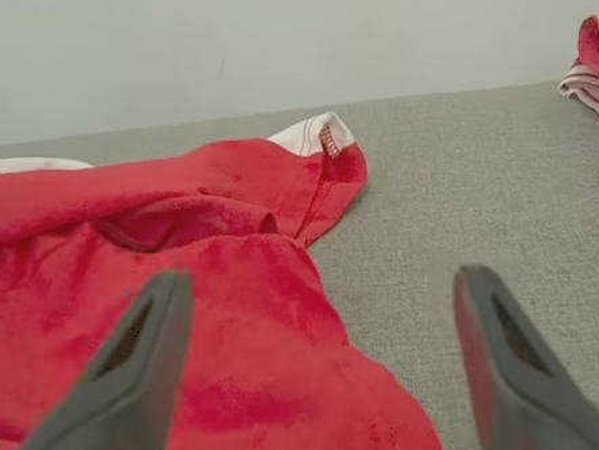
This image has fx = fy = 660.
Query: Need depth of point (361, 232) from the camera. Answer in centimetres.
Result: 31.3
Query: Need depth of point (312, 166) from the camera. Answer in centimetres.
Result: 33.8
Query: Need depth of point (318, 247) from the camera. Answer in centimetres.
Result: 30.8
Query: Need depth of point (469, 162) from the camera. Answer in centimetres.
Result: 36.1
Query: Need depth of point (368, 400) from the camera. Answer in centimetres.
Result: 19.4
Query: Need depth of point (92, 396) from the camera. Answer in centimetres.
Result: 8.4
